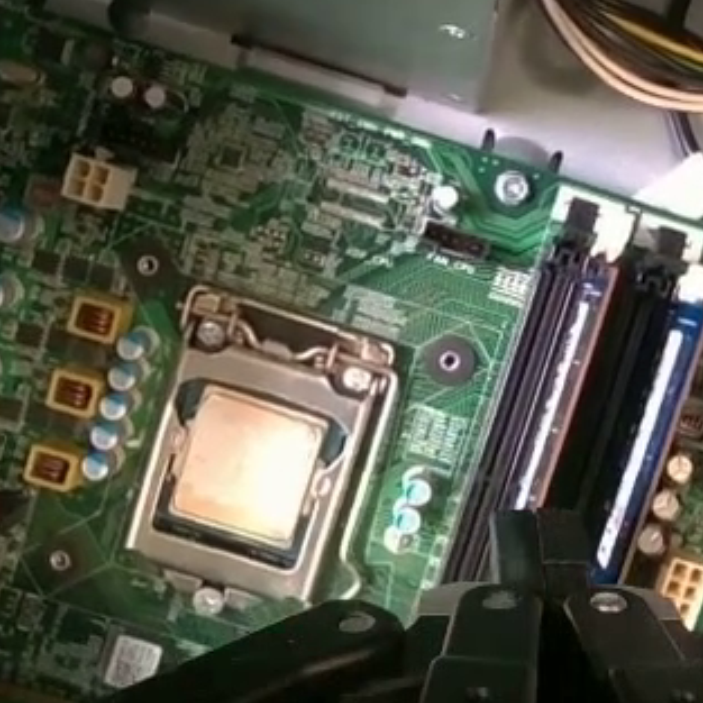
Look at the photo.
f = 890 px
depth of the green circuit board at x=277, y=196
(Unit: m) A rough figure will do.
0.21 m
Not the length, the width: how wide is the CPU socket? (Unit: m) A rough figure will do.
0.05 m
What distance is the CPU socket from the camera at? (Unit: m) A rough figure will do.
0.21 m
